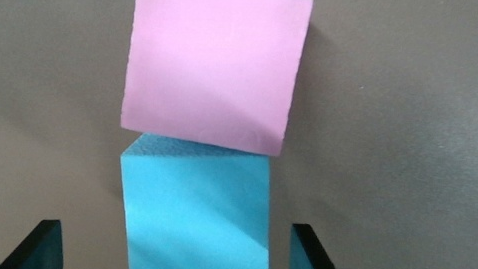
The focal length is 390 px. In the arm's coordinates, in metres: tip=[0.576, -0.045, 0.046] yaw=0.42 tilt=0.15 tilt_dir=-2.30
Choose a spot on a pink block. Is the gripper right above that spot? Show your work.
Pink block: pixel (216, 77)
Going straight down, the gripper lands at: (176, 242)
Gap right in the picture ~ 0.018 m
Gap up in the picture ~ 0.071 m
Picture right, in the arm's axes = (cos(yaw), sin(yaw)) = (cos(0.42), sin(0.42)) = (0.913, 0.408)
Picture up, in the arm's axes = (-sin(yaw), cos(yaw)) = (-0.408, 0.913)
Move = gap right * picture right + gap up * picture up = 0.018 * (0.913, 0.408) + 0.071 * (-0.408, 0.913) = (-0.013, 0.072) m
Target = tip + move = (0.576, -0.045) + (-0.013, 0.072) = (0.563, 0.027) m
Distance to move = sqrt((-0.013)**2 + 0.072**2) = 0.073 m
Lined up (within 0.02 m)? 0.073 >= 0.02, so no
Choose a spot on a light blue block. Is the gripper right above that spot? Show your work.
Light blue block: pixel (195, 221)
Going straight down, the gripper lands at: (176, 242)
Gap right in the picture ~ 0.010 m
Gap up in the picture ~ 0.012 m
Picture right, in the arm's axes = (cos(yaw), sin(yaw)) = (cos(0.42), sin(0.42)) = (0.913, 0.408)
Picture up, in the arm's axes = (-sin(yaw), cos(yaw)) = (-0.408, 0.913)
Move = gap right * picture right + gap up * picture up = 0.010 * (0.913, 0.408) + 0.012 * (-0.408, 0.913) = (0.004, 0.015) m
Target = tip + move = (0.576, -0.045) + (0.004, 0.015) = (0.580, -0.030) m
Distance to move = sqrt(0.004**2 + 0.015**2) = 0.016 m
Lined up (within 0.02 m)? 0.016 < 0.02, so yes
